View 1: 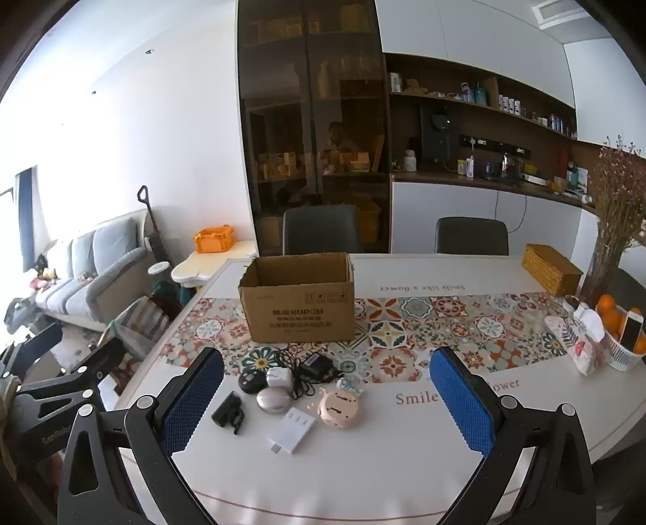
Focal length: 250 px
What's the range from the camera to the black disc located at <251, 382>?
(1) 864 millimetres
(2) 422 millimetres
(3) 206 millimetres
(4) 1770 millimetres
2
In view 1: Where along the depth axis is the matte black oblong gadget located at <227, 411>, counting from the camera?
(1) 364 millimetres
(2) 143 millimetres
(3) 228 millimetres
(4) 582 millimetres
1
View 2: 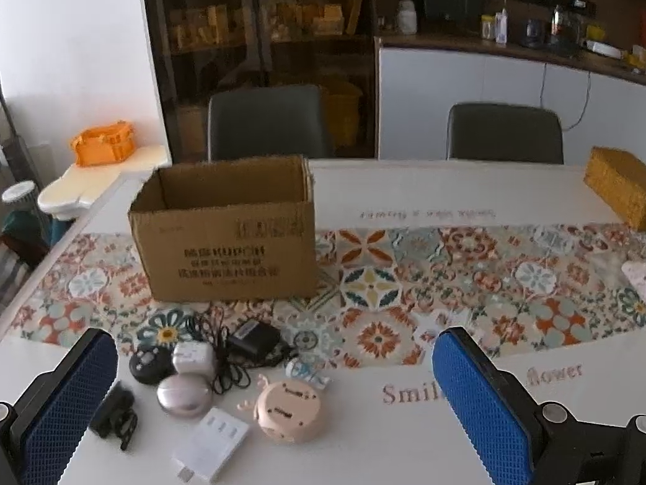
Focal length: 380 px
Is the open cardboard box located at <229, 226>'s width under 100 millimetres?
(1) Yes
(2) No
2
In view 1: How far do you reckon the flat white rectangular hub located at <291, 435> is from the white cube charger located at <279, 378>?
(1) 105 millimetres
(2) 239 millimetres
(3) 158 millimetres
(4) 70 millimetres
1
